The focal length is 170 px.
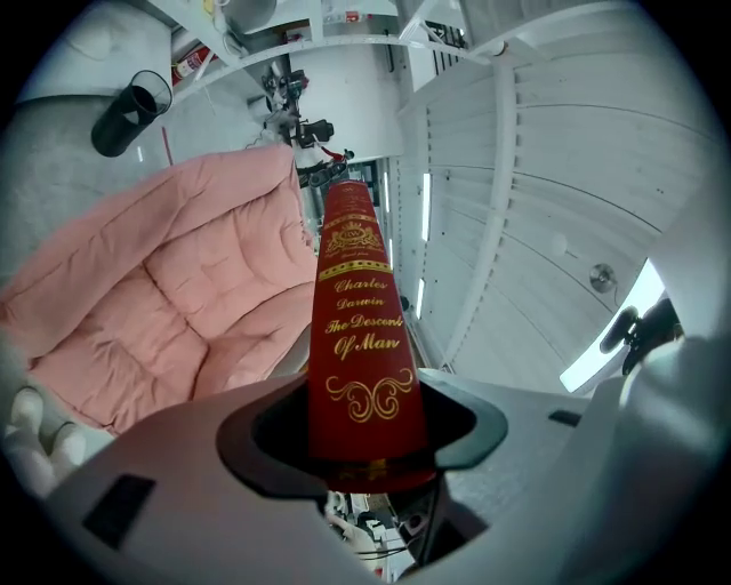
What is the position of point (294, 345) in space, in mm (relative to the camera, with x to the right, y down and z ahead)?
(-262, 211, 609)

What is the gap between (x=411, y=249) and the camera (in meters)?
4.75

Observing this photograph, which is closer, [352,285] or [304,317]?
[352,285]

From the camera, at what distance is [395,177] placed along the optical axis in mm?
4485

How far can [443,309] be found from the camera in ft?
12.13

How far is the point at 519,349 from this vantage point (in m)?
1.74

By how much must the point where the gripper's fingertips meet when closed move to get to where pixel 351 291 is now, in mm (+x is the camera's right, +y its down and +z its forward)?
(-16, -52, -3)

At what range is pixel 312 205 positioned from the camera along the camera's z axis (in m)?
4.49

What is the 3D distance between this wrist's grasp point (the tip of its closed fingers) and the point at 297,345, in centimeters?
58.5

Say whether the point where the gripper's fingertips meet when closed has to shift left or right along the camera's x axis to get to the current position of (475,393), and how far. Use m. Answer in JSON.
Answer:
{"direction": "right", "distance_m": 0.047}

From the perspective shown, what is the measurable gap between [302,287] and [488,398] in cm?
69.4

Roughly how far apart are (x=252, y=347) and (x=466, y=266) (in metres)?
3.07

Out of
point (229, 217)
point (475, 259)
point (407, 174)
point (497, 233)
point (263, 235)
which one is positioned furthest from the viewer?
point (407, 174)

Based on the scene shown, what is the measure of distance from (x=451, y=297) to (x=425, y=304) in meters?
1.39

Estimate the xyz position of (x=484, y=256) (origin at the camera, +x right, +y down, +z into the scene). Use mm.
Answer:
(1591, -438, 1983)

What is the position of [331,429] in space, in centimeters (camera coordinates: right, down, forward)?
(-1.6, 7.1, 7.3)

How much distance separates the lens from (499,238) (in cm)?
181.4

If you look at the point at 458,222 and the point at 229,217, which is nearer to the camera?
the point at 229,217

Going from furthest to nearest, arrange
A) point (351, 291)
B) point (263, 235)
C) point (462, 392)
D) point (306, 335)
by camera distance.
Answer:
1. point (306, 335)
2. point (263, 235)
3. point (351, 291)
4. point (462, 392)

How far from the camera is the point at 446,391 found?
75 mm

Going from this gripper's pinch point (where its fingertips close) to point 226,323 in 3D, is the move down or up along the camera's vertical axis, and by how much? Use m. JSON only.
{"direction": "down", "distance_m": 0.067}

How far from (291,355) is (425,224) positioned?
10.129 feet

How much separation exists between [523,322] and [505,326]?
0.34m

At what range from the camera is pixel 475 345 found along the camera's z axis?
2.72 meters

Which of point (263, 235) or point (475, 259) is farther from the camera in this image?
point (475, 259)

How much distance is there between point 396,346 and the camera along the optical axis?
9.4 cm

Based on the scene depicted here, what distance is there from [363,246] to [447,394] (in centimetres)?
10.6
